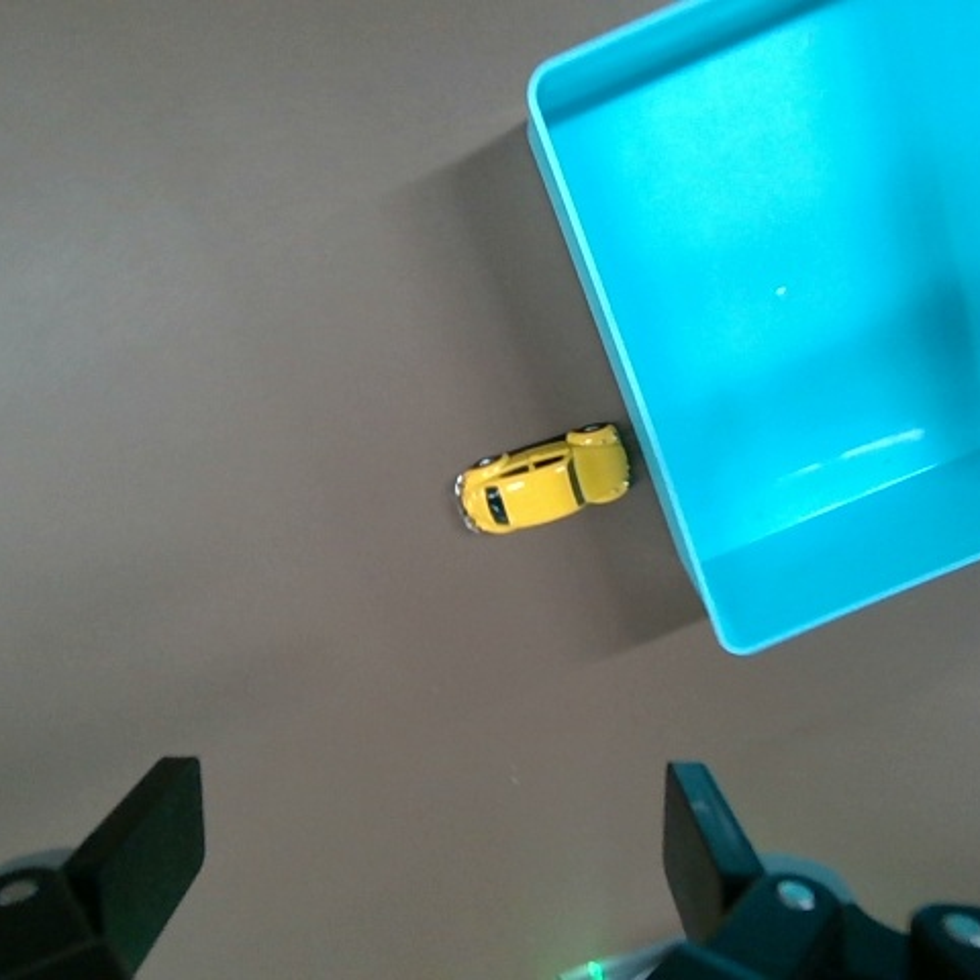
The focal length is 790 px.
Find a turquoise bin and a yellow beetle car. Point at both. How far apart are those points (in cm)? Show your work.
Turquoise bin: pixel (825, 205), depth ≈ 47.5 cm
Yellow beetle car: pixel (535, 484), depth ≈ 47.6 cm
Difference across the image ≈ 24.4 cm
Depth difference = 47.6 − 47.5 = 0.1 cm
Distance = √(difference across the image² + depth difference²) = √(24.4² + 0.1²) = 24.4 cm
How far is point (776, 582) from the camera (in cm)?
48.9
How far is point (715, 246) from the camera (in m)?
0.48
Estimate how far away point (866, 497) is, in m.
0.54
